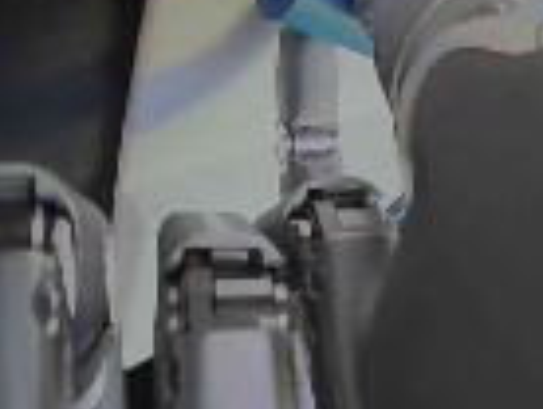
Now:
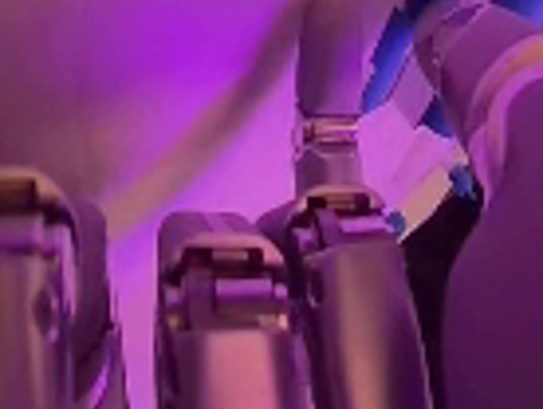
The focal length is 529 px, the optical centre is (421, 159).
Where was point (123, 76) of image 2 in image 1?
out of view
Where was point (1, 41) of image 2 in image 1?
out of view
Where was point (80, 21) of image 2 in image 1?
out of view
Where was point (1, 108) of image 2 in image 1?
out of view
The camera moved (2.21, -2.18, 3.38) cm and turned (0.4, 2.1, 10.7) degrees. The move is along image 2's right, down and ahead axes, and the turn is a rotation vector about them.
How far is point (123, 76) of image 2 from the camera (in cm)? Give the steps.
In image 1: out of view, so can't triangulate
Estimated depth ≈ 8.7 cm
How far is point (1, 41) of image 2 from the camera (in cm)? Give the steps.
In image 1: out of view, so can't triangulate
Estimated depth ≈ 6.1 cm
